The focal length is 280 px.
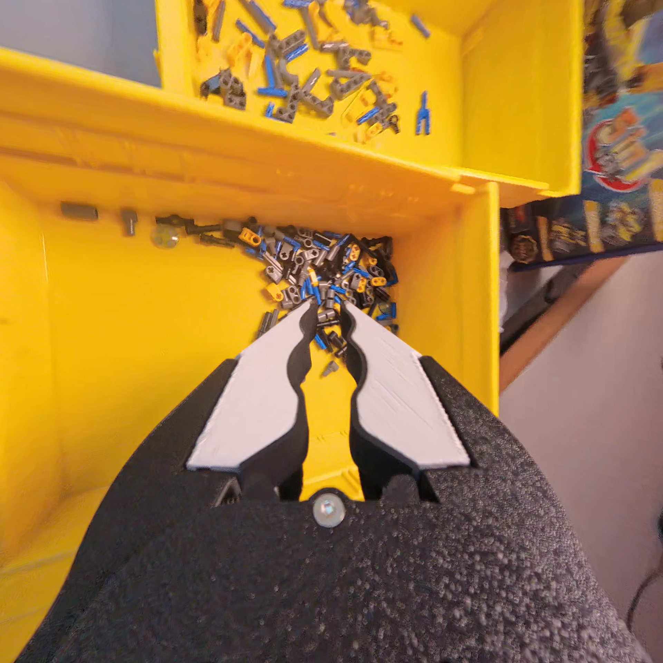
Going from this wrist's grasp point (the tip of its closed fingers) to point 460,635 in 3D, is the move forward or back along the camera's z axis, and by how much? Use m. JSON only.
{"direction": "back", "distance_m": 0.114}

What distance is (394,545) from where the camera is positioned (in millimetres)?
47

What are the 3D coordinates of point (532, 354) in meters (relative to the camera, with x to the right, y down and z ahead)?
(0.197, 0.023, 0.273)

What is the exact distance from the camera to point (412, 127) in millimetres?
277

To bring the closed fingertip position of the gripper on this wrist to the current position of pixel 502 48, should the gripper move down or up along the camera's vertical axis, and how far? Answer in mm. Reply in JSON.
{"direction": "up", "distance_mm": 247}

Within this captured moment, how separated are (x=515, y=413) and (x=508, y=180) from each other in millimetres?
203

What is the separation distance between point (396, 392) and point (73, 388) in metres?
0.206

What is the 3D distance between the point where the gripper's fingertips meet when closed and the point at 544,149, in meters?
0.235

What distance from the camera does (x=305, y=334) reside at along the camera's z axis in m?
0.109

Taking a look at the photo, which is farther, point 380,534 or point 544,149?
point 544,149

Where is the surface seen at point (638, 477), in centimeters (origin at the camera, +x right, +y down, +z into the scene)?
(39.4, 18.7, 35.7)

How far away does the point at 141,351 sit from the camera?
0.191 metres

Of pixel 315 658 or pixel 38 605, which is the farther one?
pixel 38 605

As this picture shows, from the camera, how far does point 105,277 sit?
182mm

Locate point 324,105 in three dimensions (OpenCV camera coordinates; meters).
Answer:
(-0.006, -0.190, 0.234)

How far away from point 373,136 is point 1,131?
24.3 cm

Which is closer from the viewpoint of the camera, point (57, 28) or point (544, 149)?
point (57, 28)

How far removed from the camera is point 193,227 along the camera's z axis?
197 millimetres

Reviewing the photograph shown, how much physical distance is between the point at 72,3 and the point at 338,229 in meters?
0.227

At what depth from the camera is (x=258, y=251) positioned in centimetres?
21.5

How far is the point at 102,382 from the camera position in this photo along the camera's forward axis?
182 millimetres

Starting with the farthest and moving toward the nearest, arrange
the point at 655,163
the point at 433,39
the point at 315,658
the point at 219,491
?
the point at 433,39, the point at 655,163, the point at 219,491, the point at 315,658

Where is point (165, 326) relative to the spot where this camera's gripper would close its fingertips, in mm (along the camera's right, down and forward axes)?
(-117, 11, 43)

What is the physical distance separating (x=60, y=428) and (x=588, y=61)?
1.544 feet

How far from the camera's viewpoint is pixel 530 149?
23.9 cm

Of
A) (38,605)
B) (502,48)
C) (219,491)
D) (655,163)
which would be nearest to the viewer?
(219,491)

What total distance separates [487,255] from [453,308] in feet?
0.148
